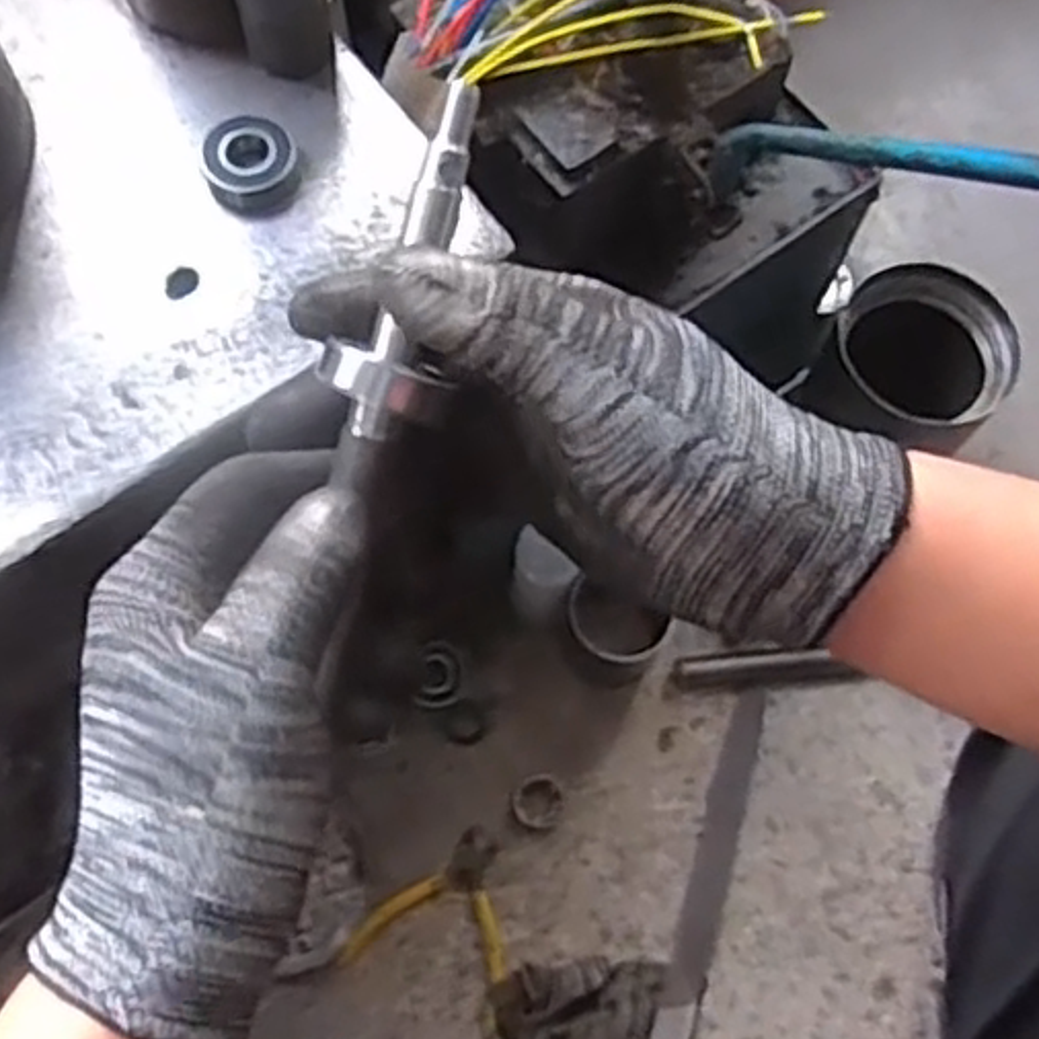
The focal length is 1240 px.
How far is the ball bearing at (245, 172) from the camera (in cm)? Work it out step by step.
Endpoints: (250, 114), (250, 218)
Actual span ≈ 4.2 cm
Span in the image = 218 - 114 = 104 px
Depth = focal length × actual span / span in the image = 1240 × 4.2 / 104 = 50.1 cm
